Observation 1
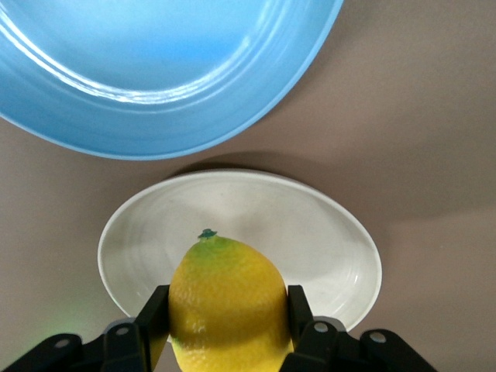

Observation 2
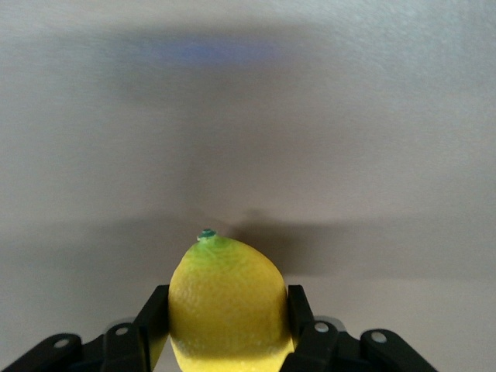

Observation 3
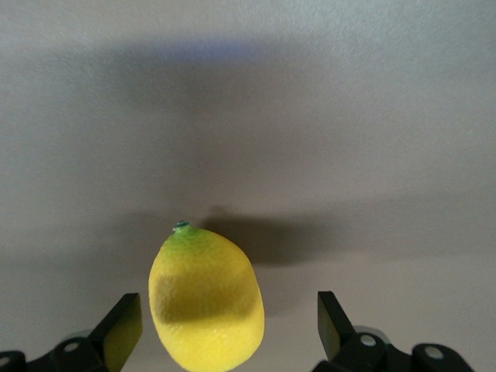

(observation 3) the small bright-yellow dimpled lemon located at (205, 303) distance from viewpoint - 13.9cm
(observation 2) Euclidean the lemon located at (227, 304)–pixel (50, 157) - 12.6cm
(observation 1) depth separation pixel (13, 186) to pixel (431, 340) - 7.3cm
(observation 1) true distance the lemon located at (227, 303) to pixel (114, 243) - 10.4cm
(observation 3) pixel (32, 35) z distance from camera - 14.1cm
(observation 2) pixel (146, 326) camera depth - 11.7cm
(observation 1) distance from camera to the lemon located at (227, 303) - 12.1cm
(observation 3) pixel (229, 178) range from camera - 16.5cm
